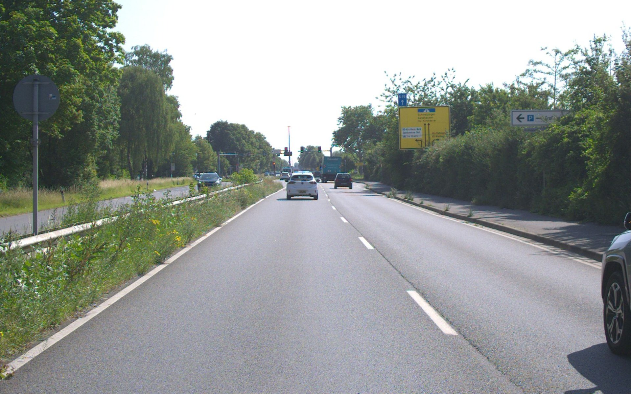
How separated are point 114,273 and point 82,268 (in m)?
1.52

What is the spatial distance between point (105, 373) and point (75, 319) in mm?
3080

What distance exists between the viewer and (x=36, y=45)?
5698 centimetres

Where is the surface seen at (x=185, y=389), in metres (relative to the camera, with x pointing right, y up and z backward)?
(-0.91, -1.40, -8.06)

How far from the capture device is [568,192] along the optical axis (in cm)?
3436

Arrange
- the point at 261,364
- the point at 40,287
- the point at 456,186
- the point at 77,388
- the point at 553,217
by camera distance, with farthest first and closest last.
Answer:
the point at 456,186
the point at 553,217
the point at 40,287
the point at 261,364
the point at 77,388

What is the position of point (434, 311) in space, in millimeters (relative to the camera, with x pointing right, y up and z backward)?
(1366, -1336, -12736)

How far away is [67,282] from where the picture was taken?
39.8 feet

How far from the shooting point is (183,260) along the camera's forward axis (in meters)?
19.5

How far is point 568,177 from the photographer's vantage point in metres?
35.1

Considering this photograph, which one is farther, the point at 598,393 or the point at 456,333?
the point at 456,333

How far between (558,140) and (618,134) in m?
6.31

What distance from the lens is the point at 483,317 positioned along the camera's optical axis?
12.4 meters

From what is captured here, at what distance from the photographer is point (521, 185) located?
44253 mm

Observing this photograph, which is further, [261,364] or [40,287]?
[40,287]

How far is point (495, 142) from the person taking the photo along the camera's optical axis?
5199 centimetres

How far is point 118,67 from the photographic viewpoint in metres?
64.2

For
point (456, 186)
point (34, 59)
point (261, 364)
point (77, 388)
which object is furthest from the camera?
point (456, 186)

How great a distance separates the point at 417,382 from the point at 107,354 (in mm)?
2774

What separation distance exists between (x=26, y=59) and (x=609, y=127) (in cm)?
3114

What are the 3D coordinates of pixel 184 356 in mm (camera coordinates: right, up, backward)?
(-1089, -1378, -9530)

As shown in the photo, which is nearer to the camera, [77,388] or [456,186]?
[77,388]

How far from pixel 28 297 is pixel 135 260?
18.7 feet
